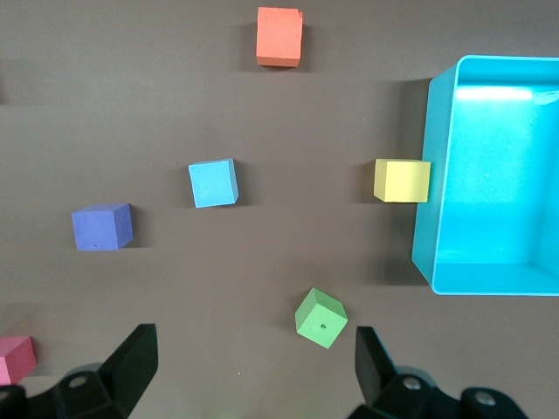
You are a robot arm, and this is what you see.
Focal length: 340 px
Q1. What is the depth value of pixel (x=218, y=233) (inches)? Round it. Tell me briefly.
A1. Pixel (x=218, y=233) is at a depth of 22 in.

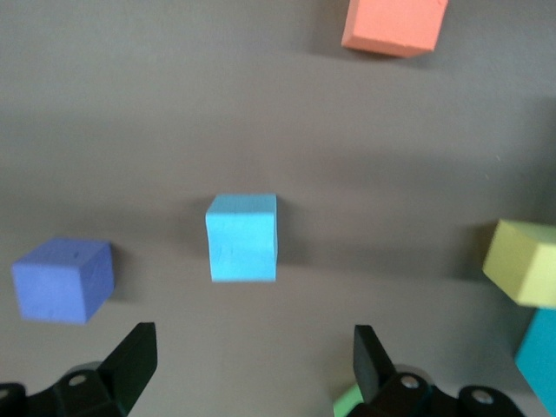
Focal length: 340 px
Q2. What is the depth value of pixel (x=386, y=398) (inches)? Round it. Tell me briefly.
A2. Pixel (x=386, y=398) is at a depth of 4 in.

